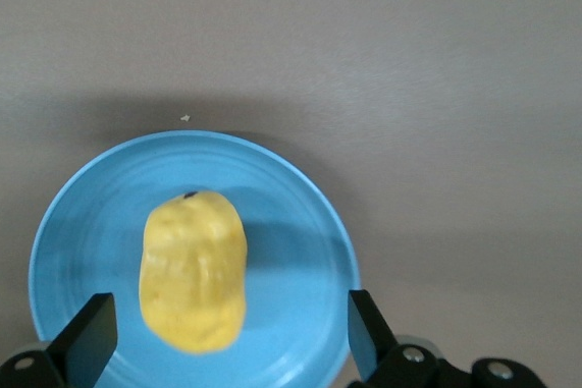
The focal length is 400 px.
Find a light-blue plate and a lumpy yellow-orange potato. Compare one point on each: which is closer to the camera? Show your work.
Light-blue plate: at (288, 352), depth ≈ 25.1 cm
Lumpy yellow-orange potato: at (191, 286), depth ≈ 19.9 cm
Comparison: 19.9 < 25.1
Closer: lumpy yellow-orange potato
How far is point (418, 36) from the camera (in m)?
0.234
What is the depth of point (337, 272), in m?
0.239
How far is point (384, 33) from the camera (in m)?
0.235
